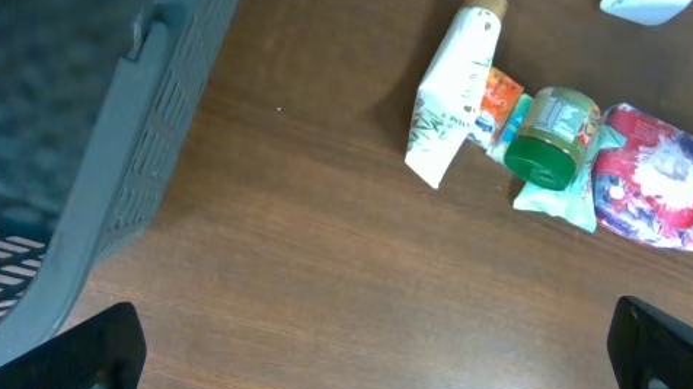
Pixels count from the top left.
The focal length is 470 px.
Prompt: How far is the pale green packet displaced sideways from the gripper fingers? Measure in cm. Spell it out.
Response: Nineteen centimetres right

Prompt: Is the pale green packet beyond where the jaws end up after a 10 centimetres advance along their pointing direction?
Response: Yes

